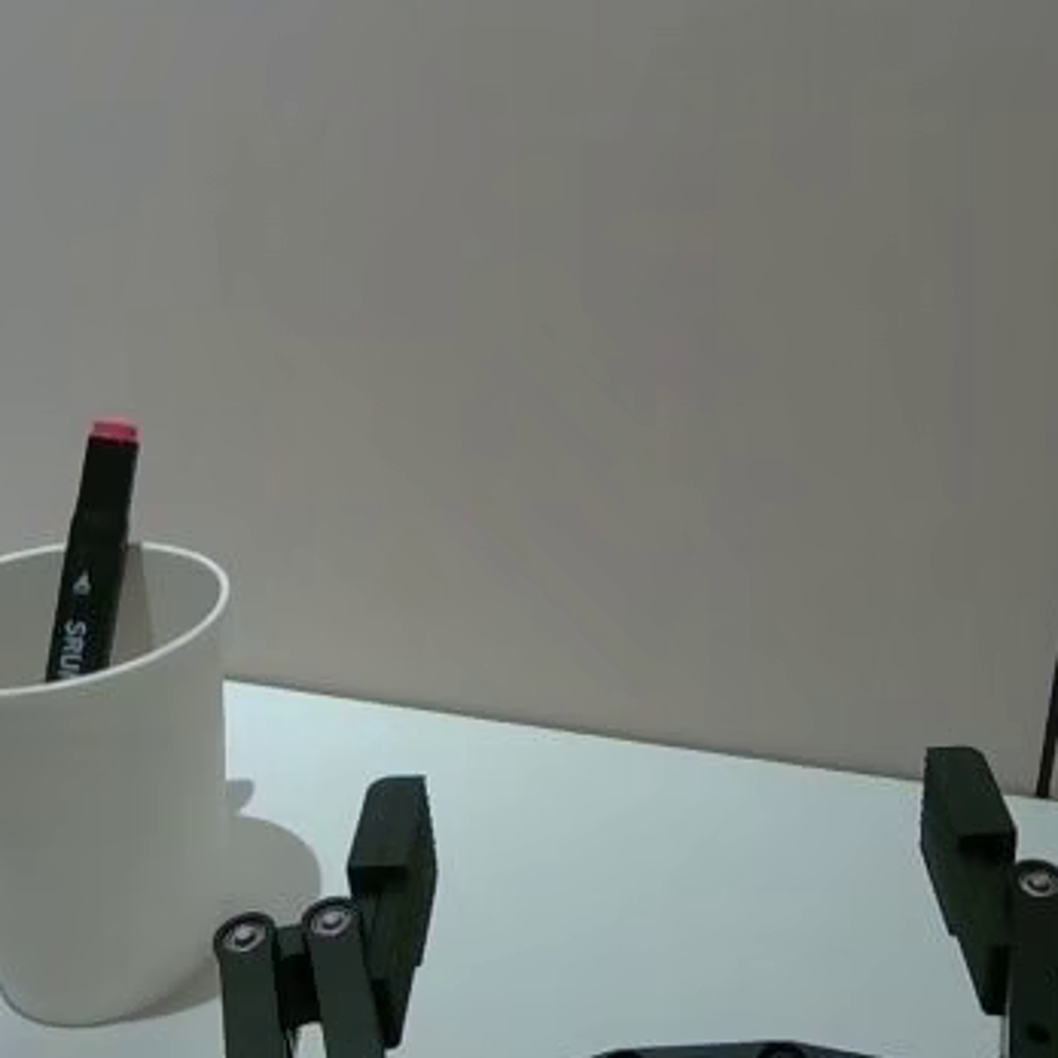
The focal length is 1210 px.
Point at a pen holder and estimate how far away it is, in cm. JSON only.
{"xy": [62, 836], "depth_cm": 30.2}
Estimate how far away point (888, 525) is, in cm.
40.7
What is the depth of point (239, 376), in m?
0.448
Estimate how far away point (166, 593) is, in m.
0.353
